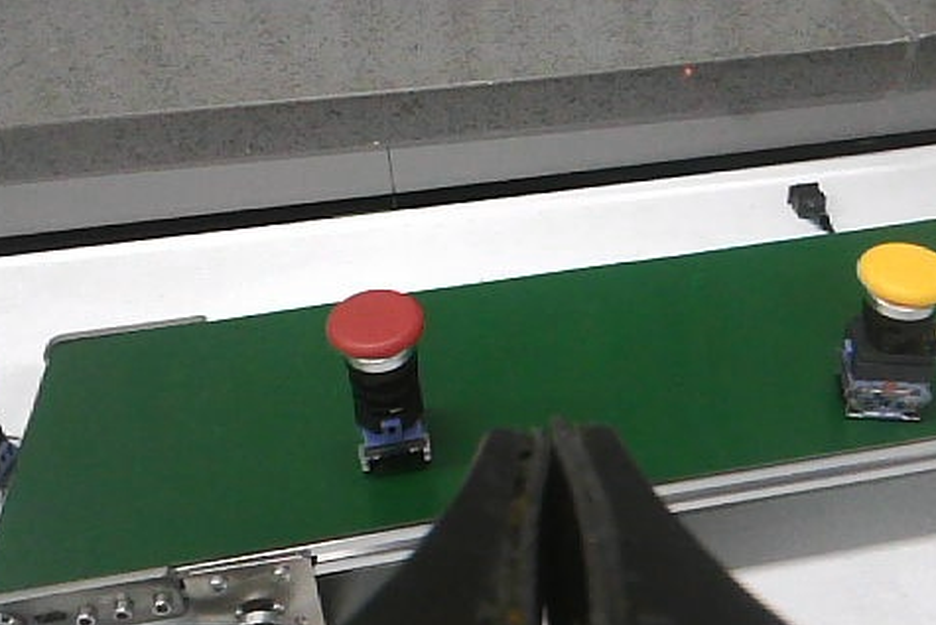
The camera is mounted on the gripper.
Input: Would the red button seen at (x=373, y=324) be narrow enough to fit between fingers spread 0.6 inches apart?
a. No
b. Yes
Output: a
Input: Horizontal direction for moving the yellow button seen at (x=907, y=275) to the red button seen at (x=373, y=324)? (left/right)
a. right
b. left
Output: b
